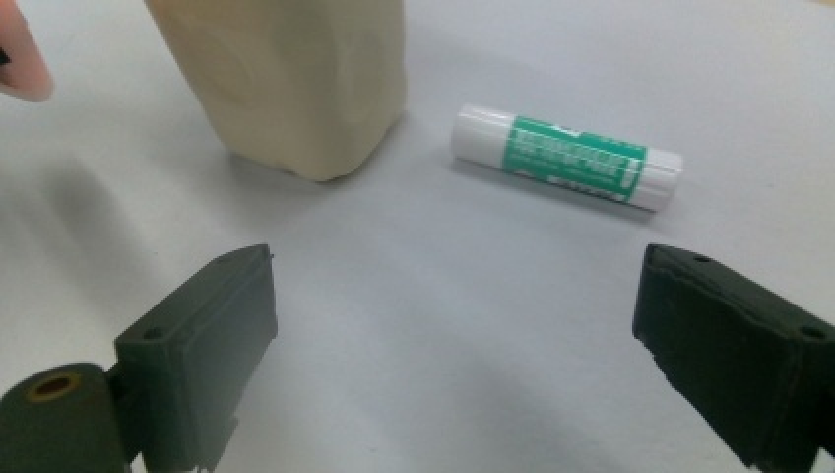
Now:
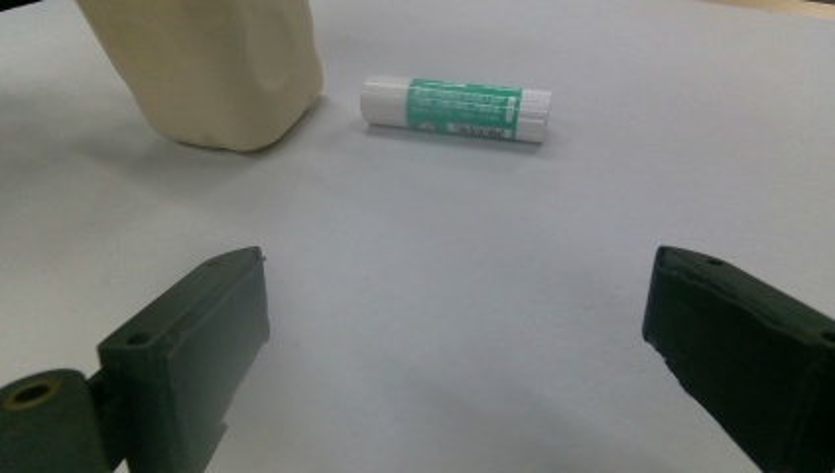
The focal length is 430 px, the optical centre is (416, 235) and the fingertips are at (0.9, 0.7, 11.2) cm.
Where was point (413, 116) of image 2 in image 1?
[510, 161]
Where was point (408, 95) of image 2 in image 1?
[509, 137]
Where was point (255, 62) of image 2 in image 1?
[342, 96]
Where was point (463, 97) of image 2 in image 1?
[574, 150]
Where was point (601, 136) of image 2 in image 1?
[728, 209]
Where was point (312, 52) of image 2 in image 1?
[400, 69]
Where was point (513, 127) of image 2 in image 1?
[628, 193]
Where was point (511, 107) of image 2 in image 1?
[630, 170]
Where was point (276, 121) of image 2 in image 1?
[356, 153]
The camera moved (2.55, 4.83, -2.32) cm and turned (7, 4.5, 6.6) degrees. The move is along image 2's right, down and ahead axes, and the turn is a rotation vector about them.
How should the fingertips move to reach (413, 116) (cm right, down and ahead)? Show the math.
In image 1: (510, 161)
Lens distortion: small
Without the rotation = (510, 161) rotated by (-7, -4.5, -6.6) degrees = (468, 207)
Parallax in y = 207 - 116 = 91 px
Pixels from centre = 207 - 235 = -28 px
Depth = (focal length × move down - pixels from centre × move ahead) / parallax = (430 × 4.83 - (-28) × (-2.32)) / 91 = (2076.9 - 64.96) / 91 = 2011.94 / 91 = 22.1 cm
Right of the camera = (x - centre x) × depth / focal length = (413 - 416) × 22.1 / 430 = -0.2 cm
Down from the camera = (y - centre y) × depth / focal length = (116 - 235) × 22.1 / 430 = -6.1 cm
Offset = (right, down, depth) - fingertips = (-0.2, -6.1, 22.1) - (0.9, 0.7, 11.2) = (-1.1, -6.8, 10.9) cm
Between the fingers? no
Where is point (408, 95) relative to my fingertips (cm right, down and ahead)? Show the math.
In image 1: (509, 137)
Lens distortion: small
Without the rotation = (509, 137) rotated by (-7, -4.5, -6.6) degrees = (464, 184)
Parallax in y = 184 - 95 = 89 px
Pixels from centre = 184 - 235 = -51 px
Depth = (focal length × move down - pixels from centre × move ahead) / parallax = (430 × 4.83 - (-51) × (-2.32)) / 89 = (2076.9 - 118.32) / 89 = 1958.58 / 89 = 22.0 cm
Right of the camera = (x - centre x) × depth / focal length = (408 - 416) × 22.0 / 430 = -0.4 cm
Down from the camera = (y - centre y) × depth / focal length = (95 - 235) × 22.0 / 430 = -7.2 cm
Offset = (right, down, depth) - fingertips = (-0.4, -7.2, 22.0) - (0.9, 0.7, 11.2) = (-1.3, -7.9, 10.8) cm
Between the fingers? no
